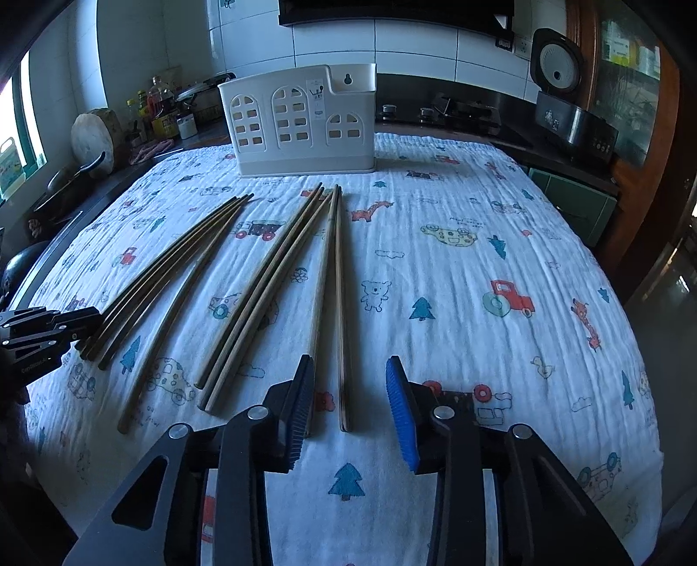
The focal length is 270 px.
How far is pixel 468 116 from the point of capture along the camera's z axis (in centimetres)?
65.6

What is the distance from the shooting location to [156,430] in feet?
0.377

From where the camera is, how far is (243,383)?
0.458 feet

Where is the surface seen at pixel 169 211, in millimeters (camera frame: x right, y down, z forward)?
(-236, -113, 287)

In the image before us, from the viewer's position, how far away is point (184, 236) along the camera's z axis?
234mm

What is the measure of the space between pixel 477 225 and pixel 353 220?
12.0cm

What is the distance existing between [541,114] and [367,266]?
990mm

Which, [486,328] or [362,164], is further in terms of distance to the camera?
[362,164]

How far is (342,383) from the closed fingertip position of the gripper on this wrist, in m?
0.011

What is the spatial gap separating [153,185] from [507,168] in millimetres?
641

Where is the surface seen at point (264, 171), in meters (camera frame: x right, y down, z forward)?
(-0.112, -0.169, 0.322)

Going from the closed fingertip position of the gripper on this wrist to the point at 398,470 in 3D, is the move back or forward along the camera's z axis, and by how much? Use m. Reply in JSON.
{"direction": "back", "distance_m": 0.022}

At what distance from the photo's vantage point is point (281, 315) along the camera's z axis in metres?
0.171

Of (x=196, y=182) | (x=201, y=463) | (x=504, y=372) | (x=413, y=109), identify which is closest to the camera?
(x=201, y=463)

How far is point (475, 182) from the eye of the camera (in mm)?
306

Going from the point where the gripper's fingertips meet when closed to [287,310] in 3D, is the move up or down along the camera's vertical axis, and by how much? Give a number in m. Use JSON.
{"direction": "up", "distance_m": 0.028}

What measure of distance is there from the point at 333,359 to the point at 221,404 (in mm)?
70

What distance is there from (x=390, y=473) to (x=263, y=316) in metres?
0.121

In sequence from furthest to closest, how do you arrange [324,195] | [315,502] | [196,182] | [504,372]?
[196,182] → [324,195] → [504,372] → [315,502]

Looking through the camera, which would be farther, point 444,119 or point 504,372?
point 444,119

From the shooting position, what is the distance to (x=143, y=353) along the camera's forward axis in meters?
0.152

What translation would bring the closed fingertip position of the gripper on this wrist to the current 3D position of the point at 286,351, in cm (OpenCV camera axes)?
(-3.7, -0.4, 2.4)

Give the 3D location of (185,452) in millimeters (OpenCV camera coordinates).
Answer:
(-45, 43, 55)

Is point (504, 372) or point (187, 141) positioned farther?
point (187, 141)

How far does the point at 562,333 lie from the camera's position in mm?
148

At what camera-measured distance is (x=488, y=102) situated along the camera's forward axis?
786 mm

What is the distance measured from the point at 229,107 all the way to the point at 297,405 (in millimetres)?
352
